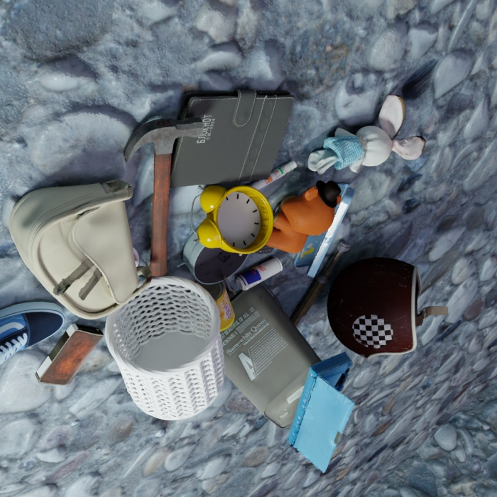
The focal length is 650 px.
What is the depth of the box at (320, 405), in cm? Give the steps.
Edges: (345, 352), (310, 462)
Physical span across the line of sight ~ 22.1 cm
Span in pixels = sqrt((345 - 310)**2 + (462 - 352)**2) = 115 px
Distance from the camera = focal length * physical span / span in pixels = 650 * 22.1 / 115 = 124.9 cm
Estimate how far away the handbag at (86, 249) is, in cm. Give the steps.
Edges: (77, 184), (78, 317)
Physical span across the line of sight ~ 19.4 cm
Span in pixels = sqrt((78 - 77)**2 + (317 - 184)**2) = 133 px
Distance from the camera = focal length * physical span / span in pixels = 650 * 19.4 / 133 = 94.8 cm
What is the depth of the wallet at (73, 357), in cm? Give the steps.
Edges: (89, 326), (47, 384)
Physical span across the line of sight ~ 12.4 cm
Span in pixels = sqrt((89 - 47)**2 + (384 - 326)**2) = 72 px
Distance from the camera = focal length * physical span / span in pixels = 650 * 12.4 / 72 = 111.9 cm
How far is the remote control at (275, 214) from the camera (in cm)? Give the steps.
Edges: (281, 202), (259, 254)
Physical span across the line of sight ~ 10.9 cm
Span in pixels = sqrt((281 - 259)**2 + (254 - 202)**2) = 56 px
Distance from the camera = focal length * physical span / span in pixels = 650 * 10.9 / 56 = 126.5 cm
